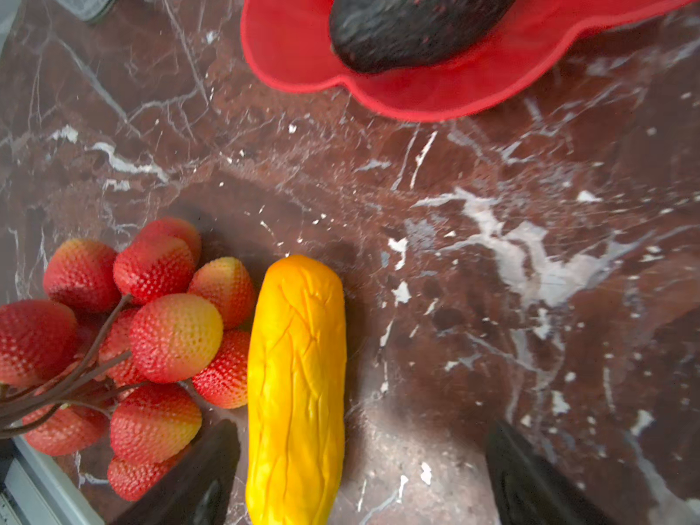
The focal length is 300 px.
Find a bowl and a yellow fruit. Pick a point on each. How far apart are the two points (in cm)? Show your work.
Bowl: pixel (318, 70), depth: about 16.8 cm
Yellow fruit: pixel (298, 337), depth: about 13.3 cm
Gap across the image: about 13.4 cm
Depth gap = 16.8 - 13.3 = 3.5 cm
Straight-line distance = sqrt(gap across the image^2 + depth gap^2) = sqrt(13.4^2 + 3.5^2) = 13.8 cm
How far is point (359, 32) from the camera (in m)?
0.144
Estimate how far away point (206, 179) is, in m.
0.222
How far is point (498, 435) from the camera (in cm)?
8.7
